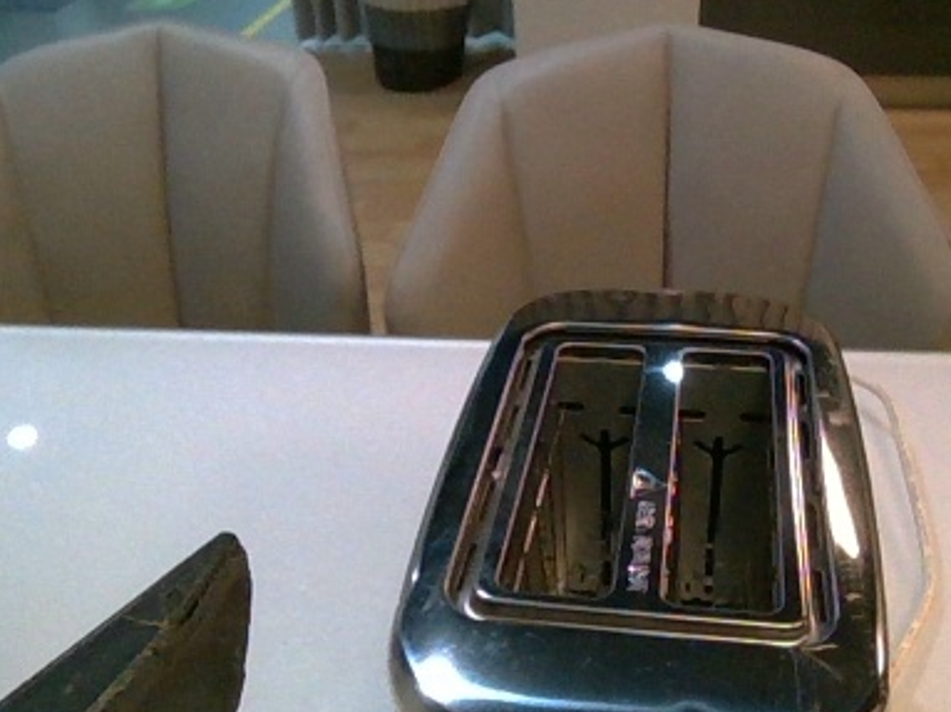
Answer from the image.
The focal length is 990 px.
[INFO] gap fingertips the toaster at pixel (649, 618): 210 millimetres
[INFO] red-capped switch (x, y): no red-capped switch in this image
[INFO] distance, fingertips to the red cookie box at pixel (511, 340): can't see any red cookie box
